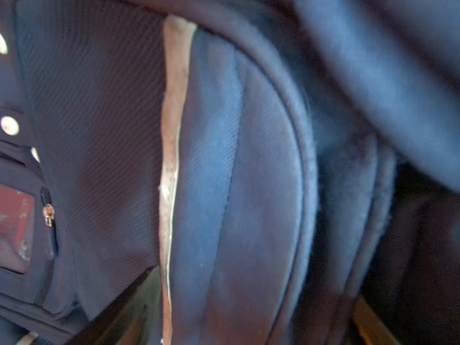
What's the spacing between the jaw tips and the bag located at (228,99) in inches? No need to be exact. 3 inches
